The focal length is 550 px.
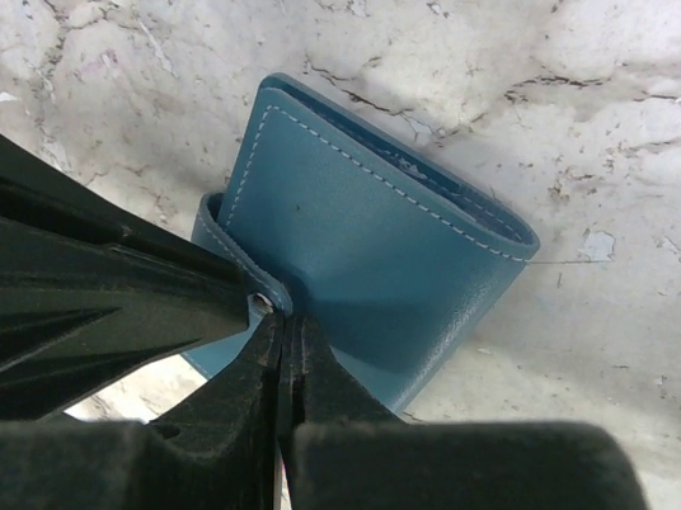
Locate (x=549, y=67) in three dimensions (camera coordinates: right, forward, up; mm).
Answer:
(43, 115, 39)

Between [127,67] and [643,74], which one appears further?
[127,67]

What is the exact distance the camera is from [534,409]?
154 millimetres

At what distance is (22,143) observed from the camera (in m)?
0.207

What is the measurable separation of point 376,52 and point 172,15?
0.062 meters

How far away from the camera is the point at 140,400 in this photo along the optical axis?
9.89 inches

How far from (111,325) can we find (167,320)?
0.013m

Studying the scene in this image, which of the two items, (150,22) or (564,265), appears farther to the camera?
(150,22)

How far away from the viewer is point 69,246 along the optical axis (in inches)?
4.23

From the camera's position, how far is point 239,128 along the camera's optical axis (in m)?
0.157

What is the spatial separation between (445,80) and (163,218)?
10.9 cm

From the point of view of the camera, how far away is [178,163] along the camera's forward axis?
0.570 feet

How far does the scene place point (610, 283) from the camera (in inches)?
5.08

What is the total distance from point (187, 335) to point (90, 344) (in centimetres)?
2.3

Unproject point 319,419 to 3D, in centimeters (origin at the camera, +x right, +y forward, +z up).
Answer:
(-0.3, 7.9, -2.4)

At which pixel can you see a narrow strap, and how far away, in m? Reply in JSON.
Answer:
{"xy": [244, 258], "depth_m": 0.146}

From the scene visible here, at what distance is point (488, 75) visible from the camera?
0.397ft

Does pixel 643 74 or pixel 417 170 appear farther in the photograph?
pixel 417 170
